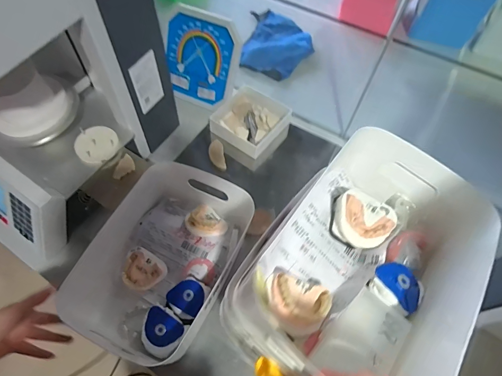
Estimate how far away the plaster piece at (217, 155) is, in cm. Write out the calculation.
Endpoints: (216, 139), (221, 171)
Real span ≈ 7.1 cm
Span in pixels = sqrt((221 - 216)^2 + (171 - 139)^2) = 32 px
Focal length ≈ 330 px
Depth = focal length * real span / span in pixels = 330 * 7.1 / 32 = 73.2 cm
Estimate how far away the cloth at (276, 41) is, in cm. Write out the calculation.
Endpoints: (254, 28), (313, 52)
Real span ≈ 16.4 cm
Span in pixels = sqrt((313 - 254)^2 + (52 - 28)^2) = 64 px
Depth = focal length * real span / span in pixels = 330 * 16.4 / 64 = 84.6 cm
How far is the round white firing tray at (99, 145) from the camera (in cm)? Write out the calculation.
Endpoints: (73, 145), (119, 145)
Real span ≈ 8.4 cm
Span in pixels = 119 - 73 = 46 px
Depth = focal length * real span / span in pixels = 330 * 8.4 / 46 = 60.3 cm
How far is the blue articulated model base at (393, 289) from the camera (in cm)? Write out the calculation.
Endpoints: (374, 270), (421, 300)
Real span ≈ 7.0 cm
Span in pixels = sqrt((421 - 374)^2 + (300 - 270)^2) = 56 px
Depth = focal length * real span / span in pixels = 330 * 7.0 / 56 = 41.2 cm
